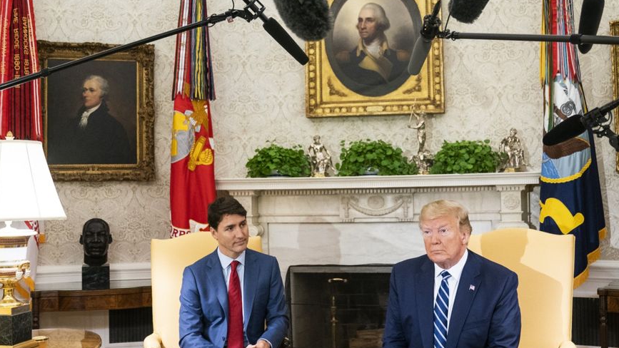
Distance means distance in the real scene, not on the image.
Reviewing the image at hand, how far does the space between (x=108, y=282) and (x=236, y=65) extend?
6.96 feet

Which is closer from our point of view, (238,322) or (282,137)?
(238,322)

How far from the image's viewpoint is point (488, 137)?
561 centimetres

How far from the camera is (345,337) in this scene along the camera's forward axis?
5.48 metres

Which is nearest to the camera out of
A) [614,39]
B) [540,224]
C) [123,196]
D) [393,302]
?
[614,39]

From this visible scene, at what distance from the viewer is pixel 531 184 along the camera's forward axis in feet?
16.6

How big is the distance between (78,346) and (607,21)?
14.5 ft

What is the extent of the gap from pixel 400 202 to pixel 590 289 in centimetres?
165

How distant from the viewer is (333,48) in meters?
5.86

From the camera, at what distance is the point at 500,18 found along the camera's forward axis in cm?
563

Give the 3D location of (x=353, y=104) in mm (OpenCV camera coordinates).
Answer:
(369, -584, 5787)

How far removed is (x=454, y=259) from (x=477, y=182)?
6.92 ft

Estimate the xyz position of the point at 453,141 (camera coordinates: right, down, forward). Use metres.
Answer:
(1.20, -0.27, 5.68)

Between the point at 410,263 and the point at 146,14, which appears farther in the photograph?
the point at 146,14

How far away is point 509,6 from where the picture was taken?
561cm

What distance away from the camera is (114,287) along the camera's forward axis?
5418 mm

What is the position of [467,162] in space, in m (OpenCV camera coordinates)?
(1.20, -0.09, 5.15)

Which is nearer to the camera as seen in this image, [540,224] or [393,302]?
[393,302]

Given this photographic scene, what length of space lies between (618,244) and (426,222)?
2.91 meters

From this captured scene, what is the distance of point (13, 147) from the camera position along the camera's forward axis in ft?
11.4

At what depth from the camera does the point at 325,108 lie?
230 inches

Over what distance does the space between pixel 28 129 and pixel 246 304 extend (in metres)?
2.76

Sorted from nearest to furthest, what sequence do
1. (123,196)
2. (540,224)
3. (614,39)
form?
(614,39) < (540,224) < (123,196)
